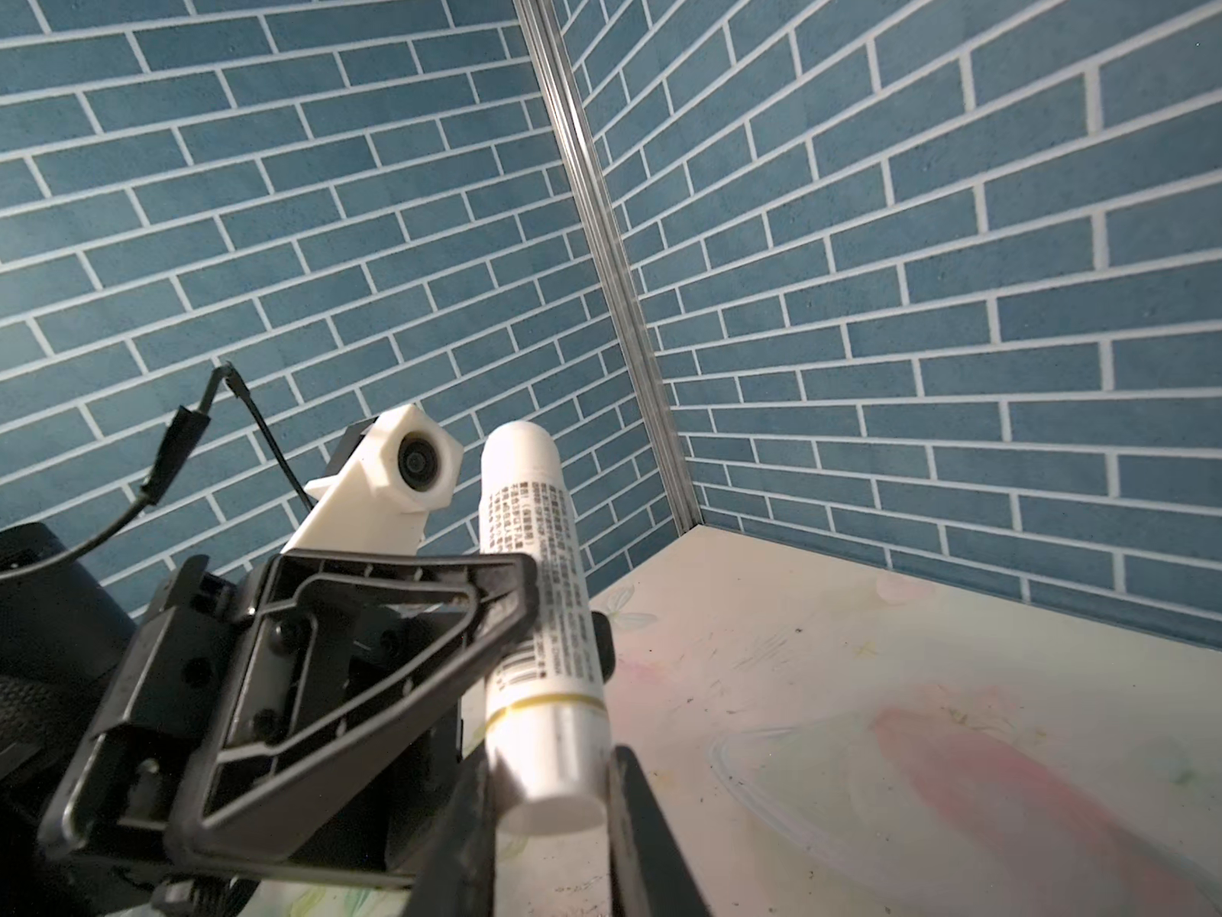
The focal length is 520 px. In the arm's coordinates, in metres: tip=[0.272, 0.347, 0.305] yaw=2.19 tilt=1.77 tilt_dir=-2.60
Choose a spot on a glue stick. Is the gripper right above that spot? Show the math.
Glue stick: pixel (554, 630)
Going straight down, the gripper lands at: (540, 776)
Gap right in the image ≈ 0.009 m
Gap up in the image ≈ 0.018 m
Image right, in the arm's axes = (cos(yaw), sin(yaw)) = (cos(2.19), sin(2.19)) = (-0.580, 0.814)
Image up, in the arm's axes = (-sin(yaw), cos(yaw)) = (-0.814, -0.580)
Move = gap right × image right + gap up × image up = 0.009 × (-0.580, 0.814) + 0.018 × (-0.814, -0.580) = (-0.020, -0.003) m
Goal = tip + move = (0.272, 0.347) + (-0.020, -0.003) = (0.252, 0.344) m
Distance to move = √((-0.020)² + (-0.003)²) = 0.02022 m
Lined up (within 0.02 m)? 0.02022 ≥ 0.02, so no
